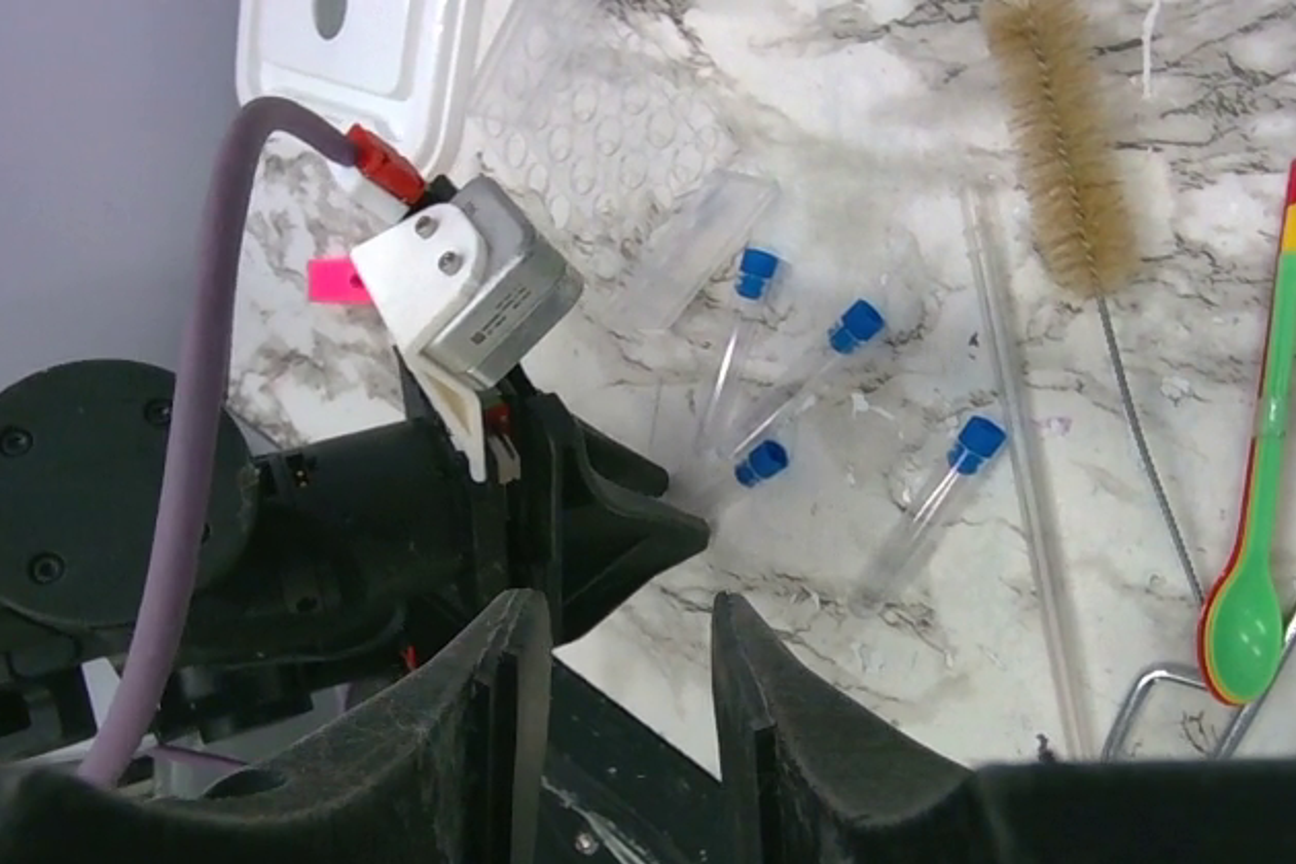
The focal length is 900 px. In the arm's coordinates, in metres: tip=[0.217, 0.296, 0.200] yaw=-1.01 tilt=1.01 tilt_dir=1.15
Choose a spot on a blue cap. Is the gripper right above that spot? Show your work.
Blue cap: at (984, 437)
Going straight down, the gripper lands at: (1021, 515)
Offset right in the picture ≈ -0.009 m
Offset up in the picture ≈ 0.025 m
Picture right, in the arm's axes = (cos(yaw), sin(yaw)) = (cos(-1.01), sin(-1.01)) = (0.532, -0.847)
Picture up, in the arm's axes = (-sin(yaw), cos(yaw)) = (0.847, 0.532)
Move = offset right · picture right + offset up · picture up = -0.009 · (0.532, -0.847) + 0.025 · (0.847, 0.532) = (0.016, 0.021) m
Target = tip + move = (0.217, 0.296) + (0.016, 0.021) = (0.233, 0.317) m
Distance to move = √(0.016² + 0.021²) = 0.026 m
Lined up (within 0.02 m)? 0.026 ≥ 0.02, so no
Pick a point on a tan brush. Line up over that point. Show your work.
Tan brush: at (1050, 81)
Going straight down, the gripper lands at: (1021, 515)
Offset right in the picture ≈ 0.013 m
Offset up in the picture ≈ 0.125 m
Picture right, in the arm's axes = (cos(yaw), sin(yaw)) = (cos(-1.01), sin(-1.01)) = (0.532, -0.847)
Picture up, in the arm's axes = (-sin(yaw), cos(yaw)) = (0.847, 0.532)
Move = offset right · picture right + offset up · picture up = 0.013 · (0.532, -0.847) + 0.125 · (0.847, 0.532) = (0.113, 0.055) m
Target = tip + move = (0.217, 0.296) + (0.113, 0.055) = (0.330, 0.351) m
Distance to move = √(0.113² + 0.055²) = 0.126 m
Lined up before the move (within 0.02 m)? 0.126 ≥ 0.02, so no
